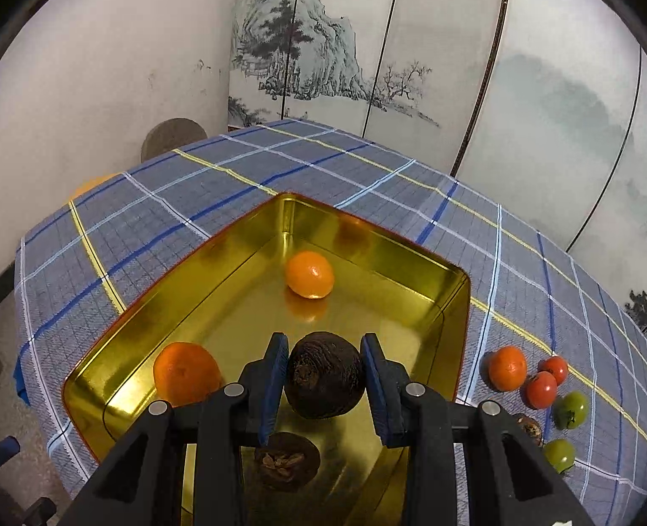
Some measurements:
- Is the point at (490, 247) nearer to the point the photo was taken from than the point at (396, 418)? Answer yes or no.
- no
- Work out how far the point at (327, 124) is from the camera's viewpoint. Use m. Reply in plain English.
- Its depth is about 1.156 m.
- What distance is the point at (375, 302) from the camera at in m? Reply in plain English.
- Close to 0.214 m.
